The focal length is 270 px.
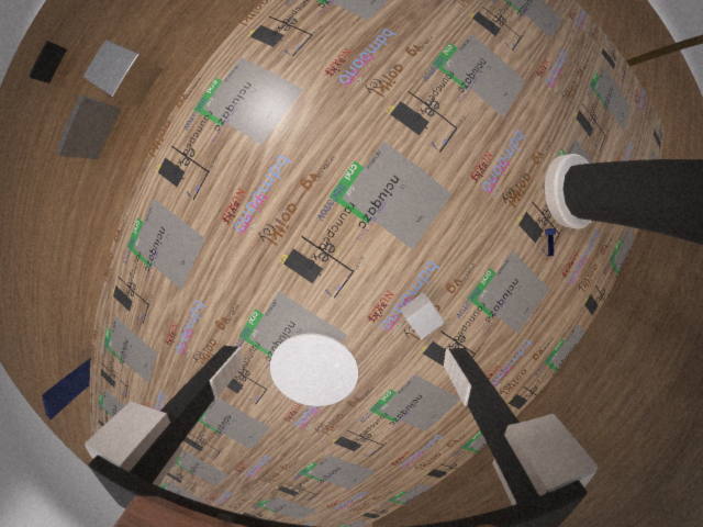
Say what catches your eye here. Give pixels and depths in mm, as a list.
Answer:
- block [422,315]: 249 mm
- coaster [314,369]: 286 mm
- bolt [550,239]: 258 mm

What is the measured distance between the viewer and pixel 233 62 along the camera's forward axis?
0.710ft

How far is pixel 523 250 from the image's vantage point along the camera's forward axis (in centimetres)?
26.8

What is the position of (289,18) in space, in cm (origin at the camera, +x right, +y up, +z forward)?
(-6.7, 26.5, 20.7)

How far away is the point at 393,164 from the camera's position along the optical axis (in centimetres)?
24.7

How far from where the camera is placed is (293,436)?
315 mm

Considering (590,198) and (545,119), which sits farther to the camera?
(545,119)

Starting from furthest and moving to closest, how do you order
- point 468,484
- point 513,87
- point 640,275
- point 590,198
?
1. point 468,484
2. point 640,275
3. point 513,87
4. point 590,198

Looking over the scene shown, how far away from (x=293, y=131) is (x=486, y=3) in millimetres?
299

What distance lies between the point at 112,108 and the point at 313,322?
5.366ft

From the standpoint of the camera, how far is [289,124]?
9.27 inches

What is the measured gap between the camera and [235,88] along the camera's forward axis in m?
0.22

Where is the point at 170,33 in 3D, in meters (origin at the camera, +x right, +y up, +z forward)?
(-0.989, 1.260, 0.883)

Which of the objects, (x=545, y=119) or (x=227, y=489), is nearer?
(x=545, y=119)

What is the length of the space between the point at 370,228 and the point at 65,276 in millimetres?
2188

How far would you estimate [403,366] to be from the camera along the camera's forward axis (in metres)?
0.29

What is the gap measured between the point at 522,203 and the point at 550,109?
0.13 meters

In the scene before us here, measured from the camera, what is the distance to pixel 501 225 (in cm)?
26.1
